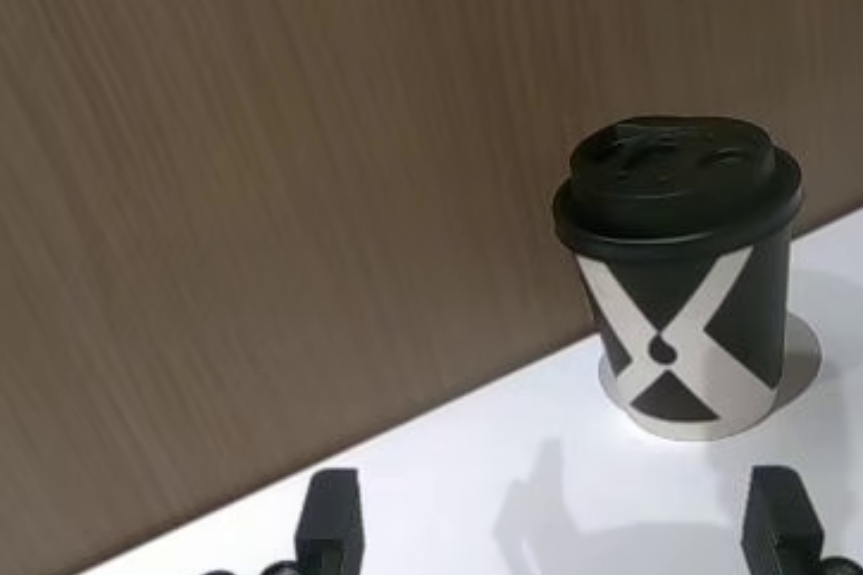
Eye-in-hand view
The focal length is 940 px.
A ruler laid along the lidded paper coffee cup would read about 12.1 centimetres.
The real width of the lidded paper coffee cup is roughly 7.4 centimetres.
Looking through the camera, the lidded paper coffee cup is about 31.4 centimetres away.
